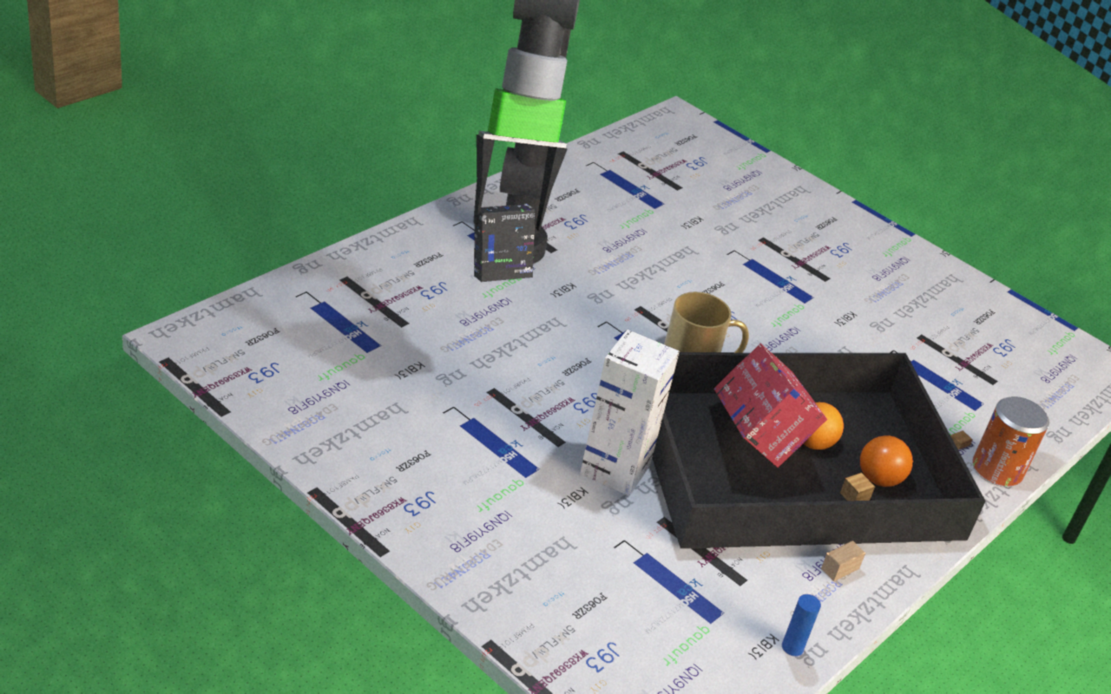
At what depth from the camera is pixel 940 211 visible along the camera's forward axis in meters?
3.919

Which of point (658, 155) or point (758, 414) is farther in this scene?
point (658, 155)

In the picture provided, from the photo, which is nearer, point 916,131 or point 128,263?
point 128,263

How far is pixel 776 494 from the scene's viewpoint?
6.479ft

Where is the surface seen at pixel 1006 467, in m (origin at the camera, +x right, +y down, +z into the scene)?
(0.621, 0.166, 2.030)

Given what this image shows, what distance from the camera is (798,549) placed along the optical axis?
1.904 meters

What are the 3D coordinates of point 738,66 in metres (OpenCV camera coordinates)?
(0.545, -0.838, 4.395)

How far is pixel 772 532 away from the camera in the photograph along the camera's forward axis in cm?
188.4

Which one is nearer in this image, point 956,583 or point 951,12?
point 956,583

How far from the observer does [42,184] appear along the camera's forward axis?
3431mm

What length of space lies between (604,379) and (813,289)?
640mm

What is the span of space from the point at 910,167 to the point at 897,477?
226.0 cm

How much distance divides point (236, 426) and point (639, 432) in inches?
20.78

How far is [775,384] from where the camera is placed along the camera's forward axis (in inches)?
76.43

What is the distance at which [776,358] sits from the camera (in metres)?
2.045

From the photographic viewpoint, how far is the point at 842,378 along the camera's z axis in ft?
7.037

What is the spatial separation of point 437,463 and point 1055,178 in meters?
2.785

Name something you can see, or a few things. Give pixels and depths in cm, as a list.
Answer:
- can (1010,441): 200.4 cm
- box (504,243): 189.3 cm
